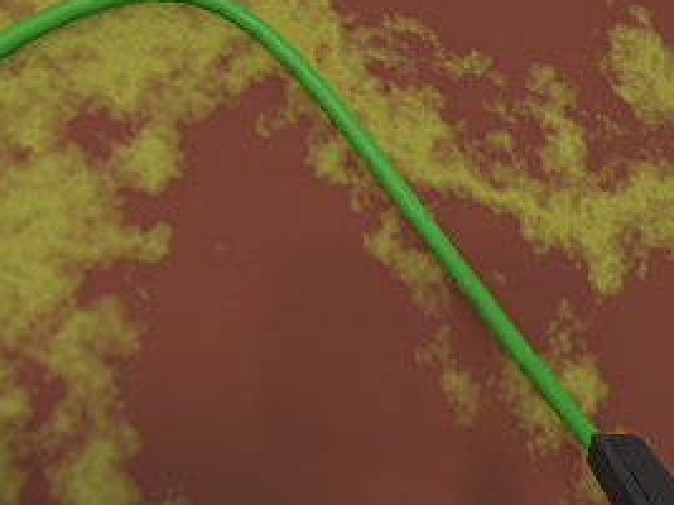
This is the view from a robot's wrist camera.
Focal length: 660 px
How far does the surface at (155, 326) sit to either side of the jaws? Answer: Left by 26 millimetres.
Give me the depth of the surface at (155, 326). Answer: 135 millimetres.
